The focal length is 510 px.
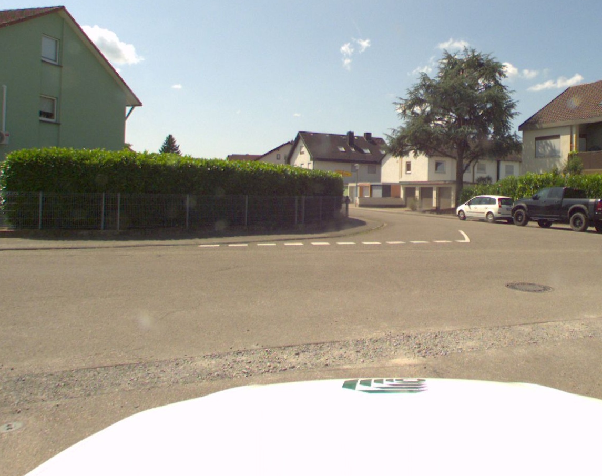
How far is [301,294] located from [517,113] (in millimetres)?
37191

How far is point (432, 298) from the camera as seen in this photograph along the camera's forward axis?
7.07 meters

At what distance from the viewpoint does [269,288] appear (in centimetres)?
766

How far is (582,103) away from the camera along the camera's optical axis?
3363 cm

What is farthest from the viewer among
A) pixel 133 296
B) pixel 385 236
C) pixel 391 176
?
pixel 391 176

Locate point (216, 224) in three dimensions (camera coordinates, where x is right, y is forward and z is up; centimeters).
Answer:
(-271, 1788, 49)

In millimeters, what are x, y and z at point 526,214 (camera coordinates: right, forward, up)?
(11557, 24591, 1141)

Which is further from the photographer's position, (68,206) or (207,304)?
(68,206)

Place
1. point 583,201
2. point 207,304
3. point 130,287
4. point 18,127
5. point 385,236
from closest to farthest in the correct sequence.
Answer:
point 207,304
point 130,287
point 385,236
point 583,201
point 18,127

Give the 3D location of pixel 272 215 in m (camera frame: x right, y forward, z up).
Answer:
(-0.91, 19.38, 0.86)

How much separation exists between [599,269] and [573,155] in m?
22.8

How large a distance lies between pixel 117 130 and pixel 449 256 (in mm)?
23640

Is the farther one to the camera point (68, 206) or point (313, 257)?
point (68, 206)

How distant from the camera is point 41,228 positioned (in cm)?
1570

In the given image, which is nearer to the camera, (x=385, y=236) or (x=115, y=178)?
(x=115, y=178)

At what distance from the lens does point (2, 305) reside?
22.2 ft

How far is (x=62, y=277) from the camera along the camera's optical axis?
8.54m

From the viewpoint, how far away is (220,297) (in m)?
7.02

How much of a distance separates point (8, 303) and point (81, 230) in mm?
9139

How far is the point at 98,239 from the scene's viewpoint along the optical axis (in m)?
15.3

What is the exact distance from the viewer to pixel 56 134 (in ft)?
84.7

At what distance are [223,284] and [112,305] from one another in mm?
1640

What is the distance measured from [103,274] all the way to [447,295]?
5.38 m
